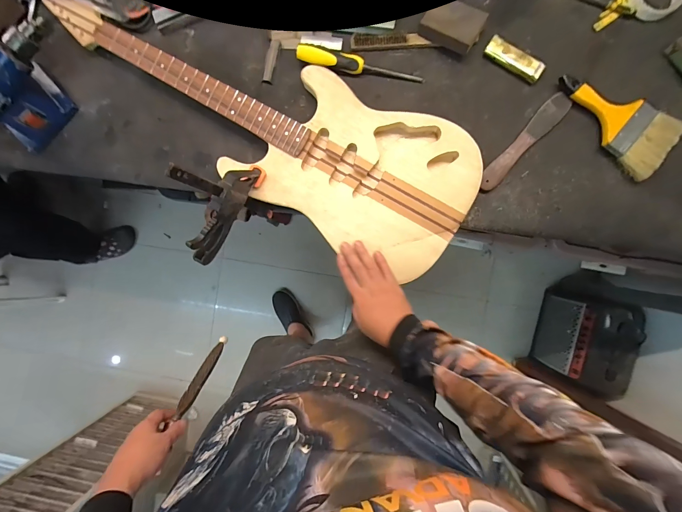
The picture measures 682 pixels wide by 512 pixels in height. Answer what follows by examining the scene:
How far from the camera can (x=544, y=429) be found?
318mm

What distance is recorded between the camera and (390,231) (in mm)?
567

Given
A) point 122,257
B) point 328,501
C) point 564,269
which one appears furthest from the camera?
point 122,257

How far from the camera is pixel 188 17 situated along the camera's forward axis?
2.060 feet

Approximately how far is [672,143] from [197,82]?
858 mm

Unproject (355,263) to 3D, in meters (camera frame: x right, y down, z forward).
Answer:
(0.026, 0.014, 0.555)

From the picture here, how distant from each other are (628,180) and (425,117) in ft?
1.26

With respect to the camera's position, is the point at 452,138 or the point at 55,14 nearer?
the point at 452,138

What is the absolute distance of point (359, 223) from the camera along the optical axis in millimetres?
574

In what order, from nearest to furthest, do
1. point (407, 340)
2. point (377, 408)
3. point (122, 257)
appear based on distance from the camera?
point (377, 408) < point (407, 340) < point (122, 257)

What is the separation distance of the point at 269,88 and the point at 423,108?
0.999 feet

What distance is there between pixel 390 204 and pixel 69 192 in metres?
1.55

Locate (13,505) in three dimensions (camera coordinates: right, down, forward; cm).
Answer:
(-90.3, 68.8, 84.2)

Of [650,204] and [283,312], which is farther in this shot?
[283,312]

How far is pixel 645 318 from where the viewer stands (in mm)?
1013

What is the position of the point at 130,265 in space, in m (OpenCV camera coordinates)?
(-1.057, 0.050, 1.535)

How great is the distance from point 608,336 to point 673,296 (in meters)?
0.21

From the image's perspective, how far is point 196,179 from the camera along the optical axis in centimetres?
41.4

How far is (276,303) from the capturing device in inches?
53.08

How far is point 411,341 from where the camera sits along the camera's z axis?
0.46 meters

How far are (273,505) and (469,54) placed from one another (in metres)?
0.71

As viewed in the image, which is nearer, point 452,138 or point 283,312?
point 452,138

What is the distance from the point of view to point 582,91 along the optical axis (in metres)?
0.54
